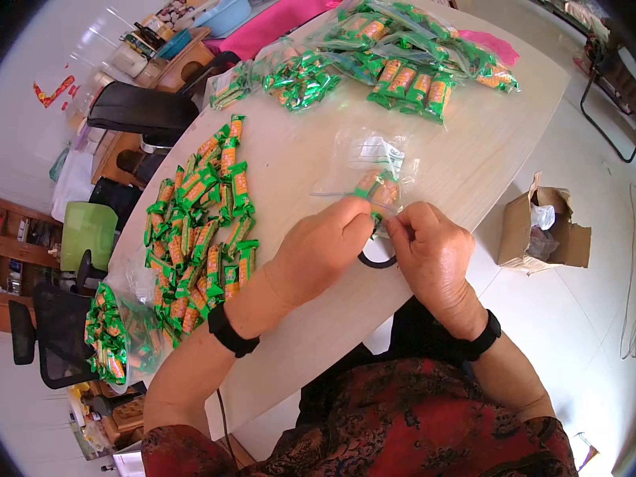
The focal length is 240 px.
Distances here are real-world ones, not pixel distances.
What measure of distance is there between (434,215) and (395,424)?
0.227 meters

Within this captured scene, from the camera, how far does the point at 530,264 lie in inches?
21.73

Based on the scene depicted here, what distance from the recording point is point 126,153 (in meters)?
0.857

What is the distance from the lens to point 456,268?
0.207 m

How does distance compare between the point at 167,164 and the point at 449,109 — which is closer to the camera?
the point at 449,109

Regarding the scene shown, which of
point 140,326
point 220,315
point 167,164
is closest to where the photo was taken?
point 220,315

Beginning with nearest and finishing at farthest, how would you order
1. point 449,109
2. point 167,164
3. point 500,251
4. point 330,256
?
point 330,256
point 449,109
point 167,164
point 500,251

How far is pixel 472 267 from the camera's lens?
2.741ft

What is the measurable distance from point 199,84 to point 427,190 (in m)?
1.248

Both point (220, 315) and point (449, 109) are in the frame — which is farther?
point (449, 109)

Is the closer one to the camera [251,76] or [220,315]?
[220,315]

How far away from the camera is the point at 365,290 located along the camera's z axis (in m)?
0.281

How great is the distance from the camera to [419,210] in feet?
0.696

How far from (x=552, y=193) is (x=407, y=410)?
0.836 meters

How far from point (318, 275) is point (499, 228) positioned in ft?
3.135

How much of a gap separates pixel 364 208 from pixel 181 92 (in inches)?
45.34

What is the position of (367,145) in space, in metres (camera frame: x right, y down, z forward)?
(0.060, -0.113, 0.276)

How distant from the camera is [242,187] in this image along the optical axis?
1.176 feet

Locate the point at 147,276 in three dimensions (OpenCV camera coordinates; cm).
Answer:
(-33.5, 6.9, 38.8)

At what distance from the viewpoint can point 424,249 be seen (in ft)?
0.674

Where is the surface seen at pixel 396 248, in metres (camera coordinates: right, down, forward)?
(0.080, 0.010, 0.241)

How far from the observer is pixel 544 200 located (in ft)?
1.707

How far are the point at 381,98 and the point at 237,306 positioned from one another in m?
0.320
